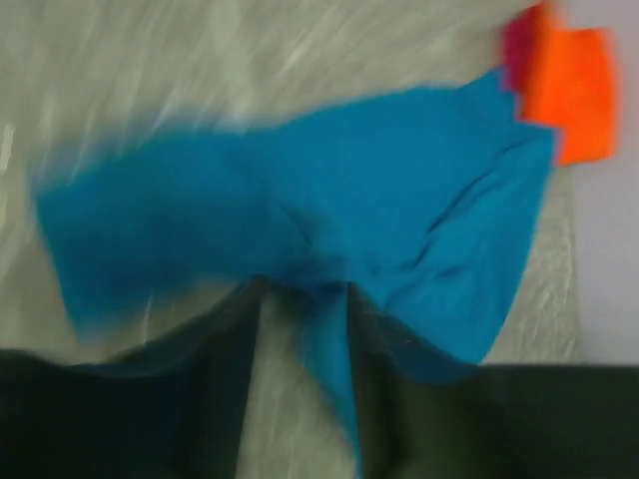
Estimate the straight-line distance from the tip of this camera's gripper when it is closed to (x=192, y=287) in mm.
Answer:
142

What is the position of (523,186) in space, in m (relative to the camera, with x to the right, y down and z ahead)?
(0.262, -0.071, 0.494)

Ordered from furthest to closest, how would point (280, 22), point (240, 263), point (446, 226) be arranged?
1. point (446, 226)
2. point (280, 22)
3. point (240, 263)

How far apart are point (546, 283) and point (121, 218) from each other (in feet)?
2.047

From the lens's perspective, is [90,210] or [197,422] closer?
[197,422]

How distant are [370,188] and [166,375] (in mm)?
322

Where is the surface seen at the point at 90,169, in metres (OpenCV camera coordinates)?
(-0.134, -0.043, 0.228)

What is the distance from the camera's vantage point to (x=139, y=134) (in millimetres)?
247

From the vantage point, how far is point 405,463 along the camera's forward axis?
0.225 ft

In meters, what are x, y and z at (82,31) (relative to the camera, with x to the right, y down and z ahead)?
(-0.139, -0.124, 0.228)

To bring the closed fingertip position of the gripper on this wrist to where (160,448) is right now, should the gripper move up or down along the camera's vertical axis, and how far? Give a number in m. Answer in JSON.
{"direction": "down", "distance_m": 0.018}

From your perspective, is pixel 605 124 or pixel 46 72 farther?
pixel 605 124

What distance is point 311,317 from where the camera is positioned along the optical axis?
1.050 ft

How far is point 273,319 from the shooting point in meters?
0.307

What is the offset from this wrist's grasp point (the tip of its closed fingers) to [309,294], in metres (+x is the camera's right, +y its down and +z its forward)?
(-0.002, 0.025, 0.171)

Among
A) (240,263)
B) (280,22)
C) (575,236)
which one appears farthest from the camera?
(575,236)

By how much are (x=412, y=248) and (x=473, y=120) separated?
205 mm

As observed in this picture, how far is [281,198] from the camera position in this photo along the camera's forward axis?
0.999 ft

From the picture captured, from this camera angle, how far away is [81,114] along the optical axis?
22.7cm

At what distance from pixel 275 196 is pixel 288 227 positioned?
2.6 cm

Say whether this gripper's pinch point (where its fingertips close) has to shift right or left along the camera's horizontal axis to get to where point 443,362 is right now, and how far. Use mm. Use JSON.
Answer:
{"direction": "right", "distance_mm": 30}

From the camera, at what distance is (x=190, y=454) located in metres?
0.079

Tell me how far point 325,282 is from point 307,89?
164 millimetres

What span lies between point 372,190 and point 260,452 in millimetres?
244

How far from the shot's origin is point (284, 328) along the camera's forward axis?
1.024ft

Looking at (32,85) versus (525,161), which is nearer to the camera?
(32,85)

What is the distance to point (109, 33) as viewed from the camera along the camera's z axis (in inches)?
9.32
